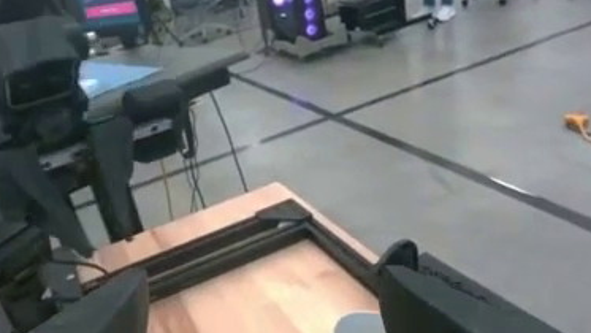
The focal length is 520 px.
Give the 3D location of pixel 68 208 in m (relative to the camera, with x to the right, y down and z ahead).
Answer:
(-0.143, 0.026, 0.307)

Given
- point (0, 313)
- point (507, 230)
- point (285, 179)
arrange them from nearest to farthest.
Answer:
point (0, 313) → point (507, 230) → point (285, 179)

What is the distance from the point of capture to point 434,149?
2.820m

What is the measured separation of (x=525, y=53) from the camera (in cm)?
398.9

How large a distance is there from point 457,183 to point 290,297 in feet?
6.699

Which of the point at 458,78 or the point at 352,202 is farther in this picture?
the point at 458,78

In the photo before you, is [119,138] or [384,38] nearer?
[119,138]

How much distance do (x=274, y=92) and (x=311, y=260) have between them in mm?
3569

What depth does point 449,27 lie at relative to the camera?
4.919m

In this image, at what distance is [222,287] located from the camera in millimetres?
624

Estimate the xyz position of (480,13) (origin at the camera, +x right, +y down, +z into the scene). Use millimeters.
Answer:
(1692, -1415, 5172)

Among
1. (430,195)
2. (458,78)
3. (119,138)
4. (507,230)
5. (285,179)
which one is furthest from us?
(458,78)

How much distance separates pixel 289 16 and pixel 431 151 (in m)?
2.514

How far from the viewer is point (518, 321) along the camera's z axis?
0.082m

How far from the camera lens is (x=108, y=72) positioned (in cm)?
115.4

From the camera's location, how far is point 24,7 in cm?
32.1

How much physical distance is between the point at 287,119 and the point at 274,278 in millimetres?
2962

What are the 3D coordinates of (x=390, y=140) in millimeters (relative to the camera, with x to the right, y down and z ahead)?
(520, -143, 3027)

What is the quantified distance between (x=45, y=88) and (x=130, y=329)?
0.254 metres

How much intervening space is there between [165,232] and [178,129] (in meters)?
0.408

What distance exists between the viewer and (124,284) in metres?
0.092

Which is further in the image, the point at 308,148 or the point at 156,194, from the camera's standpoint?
the point at 308,148

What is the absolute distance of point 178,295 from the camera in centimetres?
62.2
